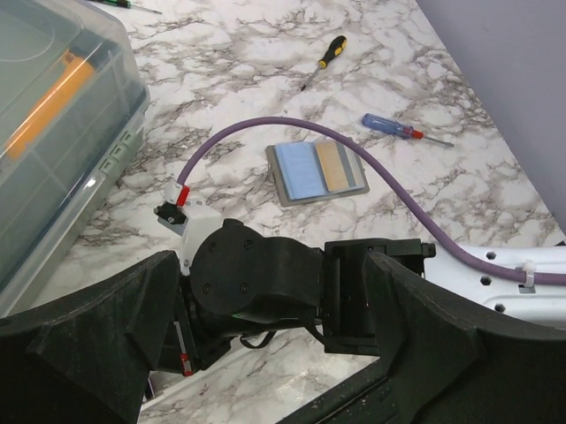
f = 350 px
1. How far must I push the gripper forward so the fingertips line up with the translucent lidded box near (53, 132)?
around 0.160 m
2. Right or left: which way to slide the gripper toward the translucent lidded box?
left
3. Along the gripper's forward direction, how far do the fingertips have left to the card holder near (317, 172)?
around 0.332 m
